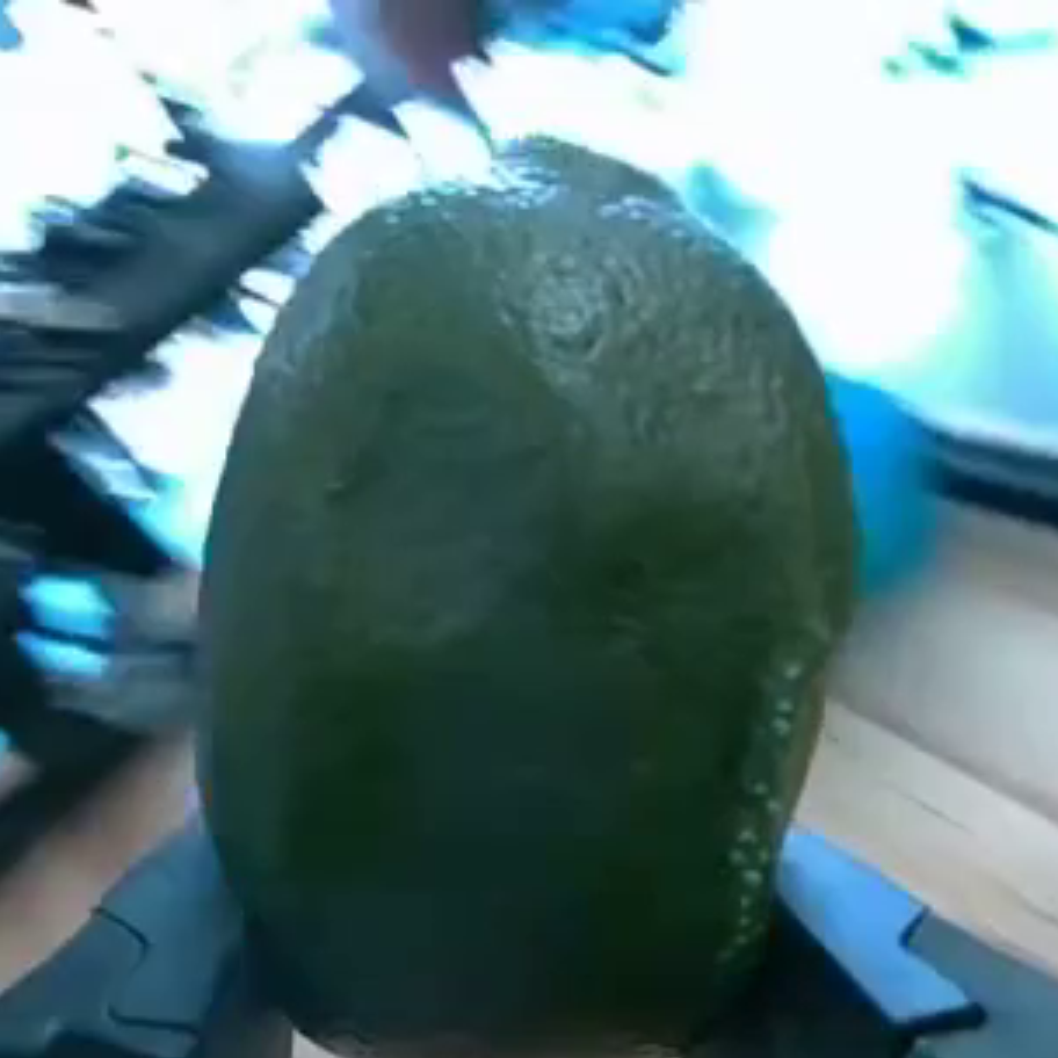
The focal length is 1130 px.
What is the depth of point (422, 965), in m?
0.075
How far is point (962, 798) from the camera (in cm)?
32.4
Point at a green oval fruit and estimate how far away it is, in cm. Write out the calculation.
Position in the image: (530, 558)
Endpoints: (208, 542), (821, 705)
Span in the image = √((821 − 208)² + (705 − 542)²) = 634 px
Actual span ≈ 4.3 cm
Depth = focal length × actual span / span in the image = 1130 × 4.3 / 634 = 7.7 cm
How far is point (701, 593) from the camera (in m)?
0.071
